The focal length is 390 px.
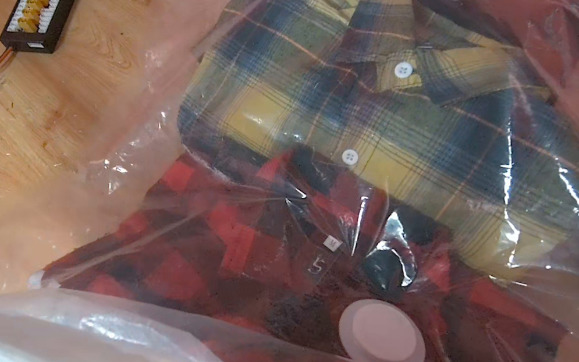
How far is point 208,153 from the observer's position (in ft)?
1.054

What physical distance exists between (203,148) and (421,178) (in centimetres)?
16.6

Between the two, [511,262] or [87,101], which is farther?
[87,101]

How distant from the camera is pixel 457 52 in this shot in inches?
11.86

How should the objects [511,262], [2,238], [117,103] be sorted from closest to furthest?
[511,262]
[2,238]
[117,103]

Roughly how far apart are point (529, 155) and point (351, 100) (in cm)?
11.3

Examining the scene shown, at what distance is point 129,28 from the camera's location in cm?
46.7

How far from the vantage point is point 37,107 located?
426 millimetres

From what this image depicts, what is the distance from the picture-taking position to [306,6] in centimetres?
33.1

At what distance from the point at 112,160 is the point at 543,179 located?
365 mm

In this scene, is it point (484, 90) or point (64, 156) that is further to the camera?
point (64, 156)

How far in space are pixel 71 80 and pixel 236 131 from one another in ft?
0.866

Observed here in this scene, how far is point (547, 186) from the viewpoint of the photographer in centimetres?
27.1

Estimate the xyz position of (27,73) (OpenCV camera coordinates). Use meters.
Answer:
(-0.324, -0.124, 0.447)

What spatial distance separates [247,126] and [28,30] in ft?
1.154

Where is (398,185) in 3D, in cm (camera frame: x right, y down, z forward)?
(6.9, 0.4, 27.4)

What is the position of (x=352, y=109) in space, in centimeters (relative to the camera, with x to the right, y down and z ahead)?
(4.1, -4.6, 29.0)

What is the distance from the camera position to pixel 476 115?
279 millimetres

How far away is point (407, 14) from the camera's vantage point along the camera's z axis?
1.055 ft

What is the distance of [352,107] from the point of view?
29.1cm

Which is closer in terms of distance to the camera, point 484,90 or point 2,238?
point 484,90

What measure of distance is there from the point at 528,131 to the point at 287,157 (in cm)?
15.1

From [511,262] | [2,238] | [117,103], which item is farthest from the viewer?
[117,103]
